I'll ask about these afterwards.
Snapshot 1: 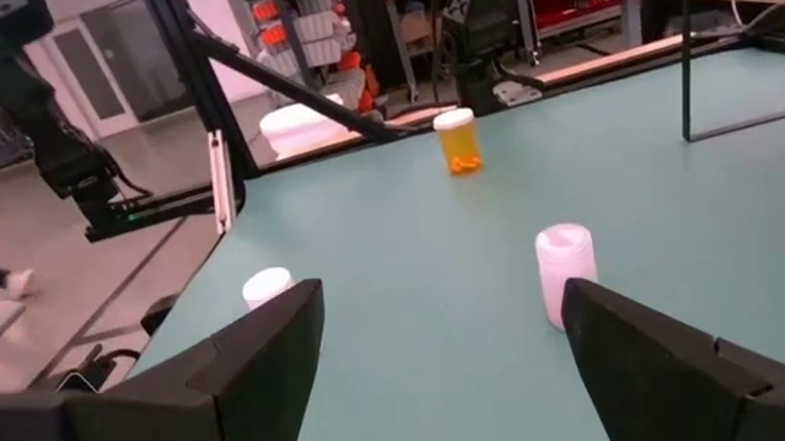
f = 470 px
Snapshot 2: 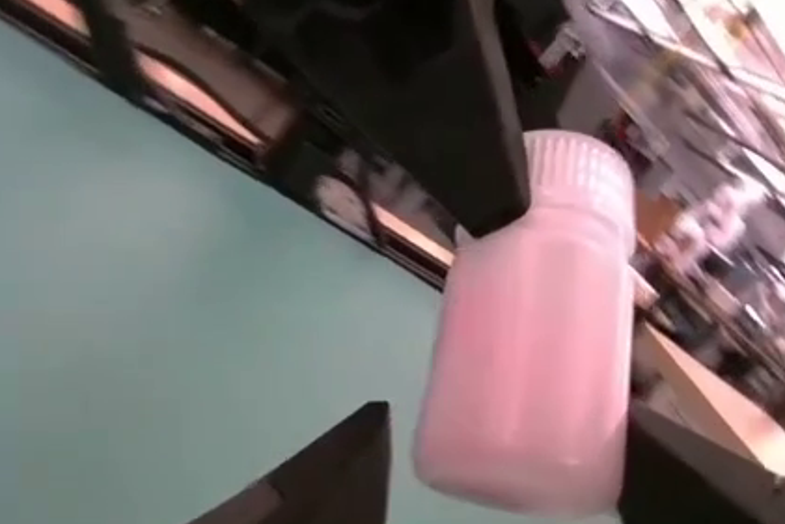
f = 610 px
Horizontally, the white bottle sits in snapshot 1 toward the right.
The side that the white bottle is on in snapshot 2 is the right.
